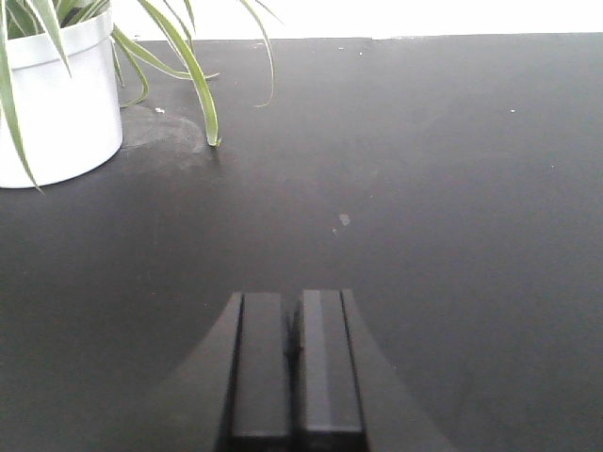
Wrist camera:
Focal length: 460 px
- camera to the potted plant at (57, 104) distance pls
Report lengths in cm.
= 37.6
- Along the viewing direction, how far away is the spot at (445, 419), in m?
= 0.229
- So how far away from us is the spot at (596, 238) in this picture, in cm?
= 33.3
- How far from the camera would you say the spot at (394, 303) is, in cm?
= 29.1
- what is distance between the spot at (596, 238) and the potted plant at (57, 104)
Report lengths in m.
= 0.421
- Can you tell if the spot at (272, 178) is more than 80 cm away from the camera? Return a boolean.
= false
